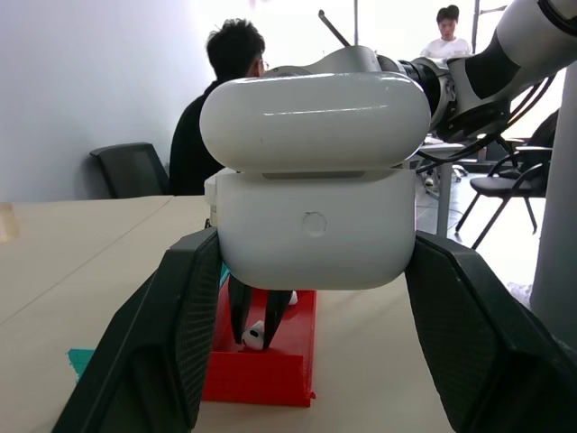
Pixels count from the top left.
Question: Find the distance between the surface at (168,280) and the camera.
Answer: Estimated at 7.1 cm.

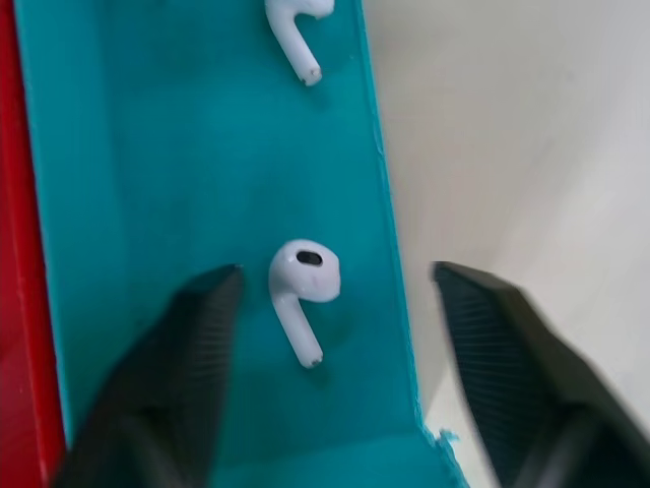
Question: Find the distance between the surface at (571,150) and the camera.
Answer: Estimated at 14.1 cm.

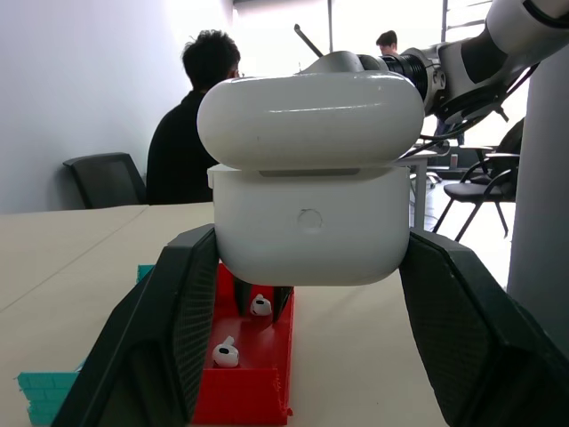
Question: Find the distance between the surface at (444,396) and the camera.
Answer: Estimated at 7.2 cm.

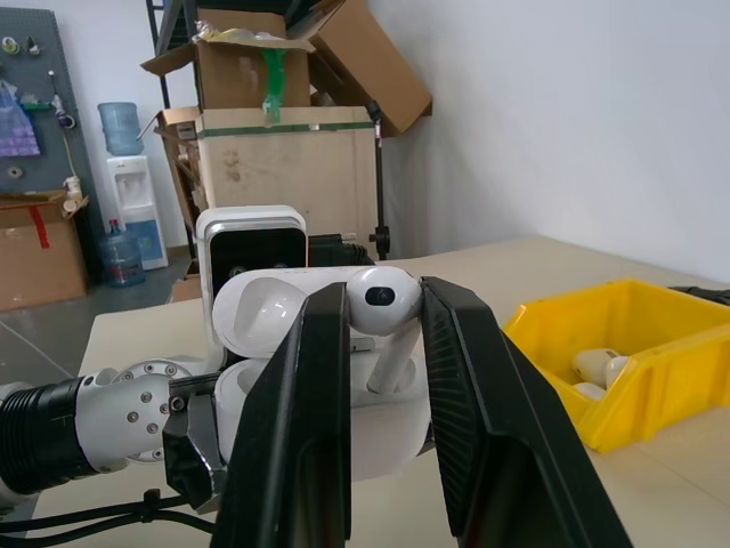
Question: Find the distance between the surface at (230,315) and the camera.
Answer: Estimated at 13.5 cm.

